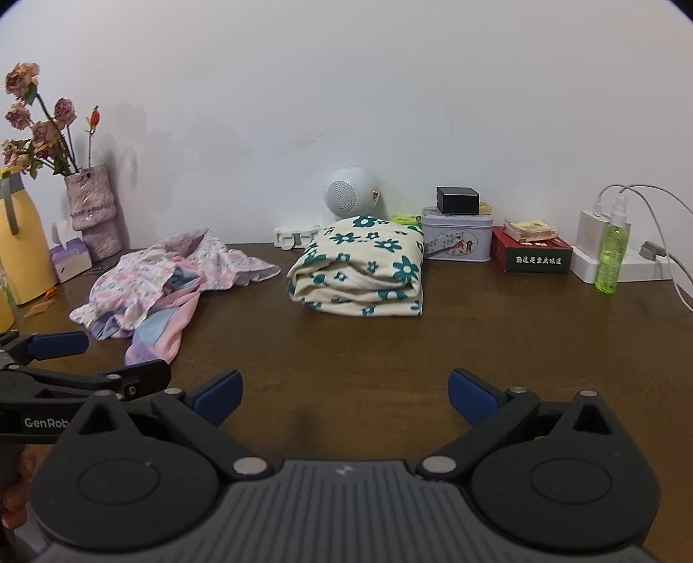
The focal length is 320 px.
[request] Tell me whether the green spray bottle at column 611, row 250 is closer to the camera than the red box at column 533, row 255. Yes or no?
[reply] Yes
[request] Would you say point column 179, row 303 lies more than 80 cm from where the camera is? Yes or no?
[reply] No
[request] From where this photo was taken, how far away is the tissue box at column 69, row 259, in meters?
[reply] Maybe 0.550 m.
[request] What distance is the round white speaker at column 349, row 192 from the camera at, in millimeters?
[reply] About 448 mm.
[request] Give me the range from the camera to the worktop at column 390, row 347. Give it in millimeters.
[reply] Maybe 281 mm.
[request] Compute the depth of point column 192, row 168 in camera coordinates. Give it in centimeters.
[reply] It's 58.6 cm away.
